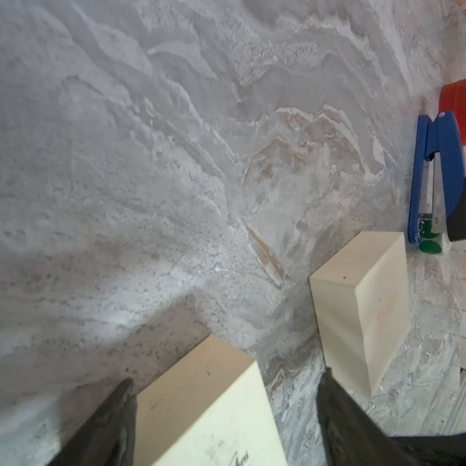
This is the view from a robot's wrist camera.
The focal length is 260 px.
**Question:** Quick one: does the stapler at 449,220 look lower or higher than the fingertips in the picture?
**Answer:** higher

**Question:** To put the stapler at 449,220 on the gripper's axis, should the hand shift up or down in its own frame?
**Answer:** down

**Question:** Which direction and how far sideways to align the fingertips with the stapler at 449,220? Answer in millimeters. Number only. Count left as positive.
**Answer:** -257

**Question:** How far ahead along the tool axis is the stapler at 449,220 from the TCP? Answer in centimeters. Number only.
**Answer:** 21.3

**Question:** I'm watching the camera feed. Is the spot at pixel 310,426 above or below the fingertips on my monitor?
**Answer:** below

